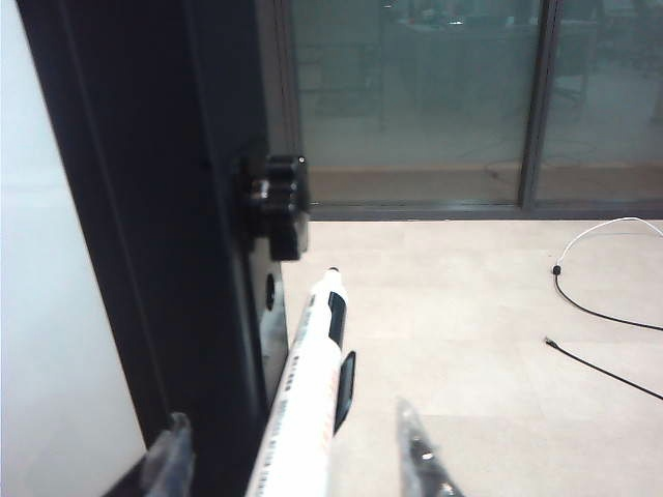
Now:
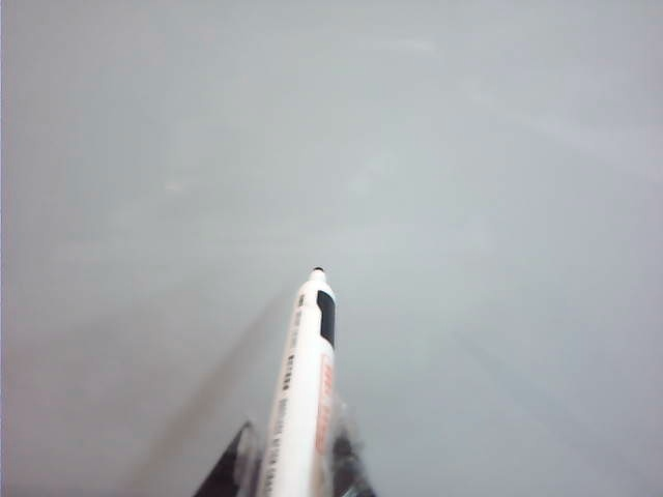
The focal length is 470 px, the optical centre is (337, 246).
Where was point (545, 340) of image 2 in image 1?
out of view
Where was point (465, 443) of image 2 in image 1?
out of view
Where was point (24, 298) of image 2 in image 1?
out of view
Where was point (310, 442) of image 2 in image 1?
moved
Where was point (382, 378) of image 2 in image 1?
out of view
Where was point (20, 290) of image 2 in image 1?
out of view
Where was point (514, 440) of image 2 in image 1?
out of view
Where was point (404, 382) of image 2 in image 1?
out of view
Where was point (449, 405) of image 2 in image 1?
out of view
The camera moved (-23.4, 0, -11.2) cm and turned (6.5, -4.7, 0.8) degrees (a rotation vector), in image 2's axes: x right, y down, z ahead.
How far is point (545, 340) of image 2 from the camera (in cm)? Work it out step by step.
Match in image 1: out of view, so can't triangulate
Estimated depth ≈ 24.4 cm
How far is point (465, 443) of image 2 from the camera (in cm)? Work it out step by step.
Match in image 1: out of view, so can't triangulate
Estimated depth ≈ 27.0 cm
